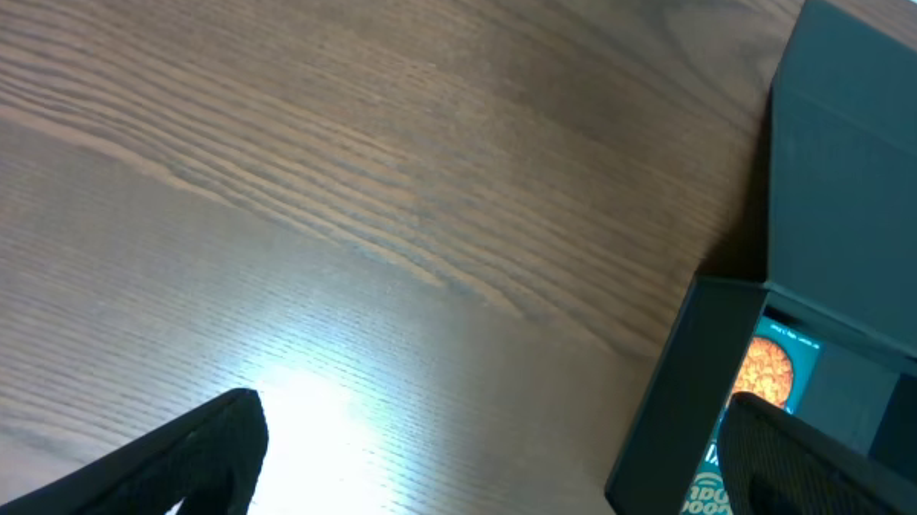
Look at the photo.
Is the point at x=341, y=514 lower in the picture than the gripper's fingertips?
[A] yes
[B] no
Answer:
A
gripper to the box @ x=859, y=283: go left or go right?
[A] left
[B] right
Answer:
B
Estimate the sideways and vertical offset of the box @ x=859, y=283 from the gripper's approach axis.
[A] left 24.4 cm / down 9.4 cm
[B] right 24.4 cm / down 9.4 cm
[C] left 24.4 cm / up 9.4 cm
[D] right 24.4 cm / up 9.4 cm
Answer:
B
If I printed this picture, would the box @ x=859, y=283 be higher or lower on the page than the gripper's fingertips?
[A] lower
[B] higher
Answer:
B
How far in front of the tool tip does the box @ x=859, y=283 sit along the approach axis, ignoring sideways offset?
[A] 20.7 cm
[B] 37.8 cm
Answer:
A
